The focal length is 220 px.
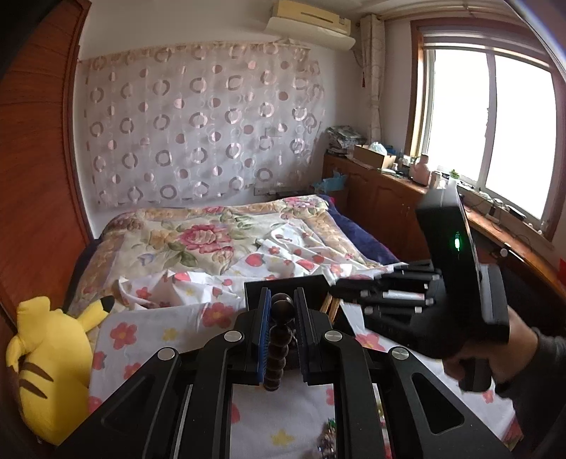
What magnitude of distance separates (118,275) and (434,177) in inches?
77.84

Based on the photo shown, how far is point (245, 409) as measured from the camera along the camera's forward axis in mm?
200

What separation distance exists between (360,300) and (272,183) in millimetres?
2014

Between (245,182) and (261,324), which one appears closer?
(261,324)

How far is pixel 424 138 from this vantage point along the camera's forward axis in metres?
1.538

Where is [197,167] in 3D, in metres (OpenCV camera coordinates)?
(-0.754, -0.642, 1.751)

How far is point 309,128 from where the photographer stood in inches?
75.49

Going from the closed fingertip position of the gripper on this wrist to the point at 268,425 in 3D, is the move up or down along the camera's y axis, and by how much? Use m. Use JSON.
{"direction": "down", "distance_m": 0.181}

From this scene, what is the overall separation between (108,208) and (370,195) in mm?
2368

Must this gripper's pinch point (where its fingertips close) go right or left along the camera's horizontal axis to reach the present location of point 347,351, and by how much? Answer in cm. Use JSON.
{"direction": "right", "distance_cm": 2.4}

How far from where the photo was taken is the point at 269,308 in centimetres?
11.0

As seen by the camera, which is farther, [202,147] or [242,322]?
[202,147]

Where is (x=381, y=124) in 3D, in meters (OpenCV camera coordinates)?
(0.995, -1.160, 1.799)

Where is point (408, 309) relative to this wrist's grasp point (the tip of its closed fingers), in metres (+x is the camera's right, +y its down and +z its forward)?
(0.096, 0.018, 0.009)

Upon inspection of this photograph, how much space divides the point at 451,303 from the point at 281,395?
223 millimetres

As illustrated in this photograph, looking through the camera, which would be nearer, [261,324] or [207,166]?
[261,324]

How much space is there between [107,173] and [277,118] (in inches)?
64.87

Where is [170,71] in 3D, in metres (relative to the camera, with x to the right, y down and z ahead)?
(-0.924, -1.391, 1.201)

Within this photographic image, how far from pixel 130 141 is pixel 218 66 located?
38.58 inches

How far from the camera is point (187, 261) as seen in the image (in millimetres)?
836

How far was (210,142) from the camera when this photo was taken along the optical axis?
5.526 feet

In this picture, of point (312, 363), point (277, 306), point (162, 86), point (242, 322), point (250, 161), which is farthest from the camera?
point (250, 161)

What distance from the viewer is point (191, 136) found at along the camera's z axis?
62.60 inches

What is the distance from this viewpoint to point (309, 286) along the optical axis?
1.100 ft

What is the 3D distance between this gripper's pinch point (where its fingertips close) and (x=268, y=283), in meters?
0.195

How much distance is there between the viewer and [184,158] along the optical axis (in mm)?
1658

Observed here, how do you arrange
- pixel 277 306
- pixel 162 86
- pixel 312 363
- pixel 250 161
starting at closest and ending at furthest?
pixel 312 363, pixel 277 306, pixel 162 86, pixel 250 161
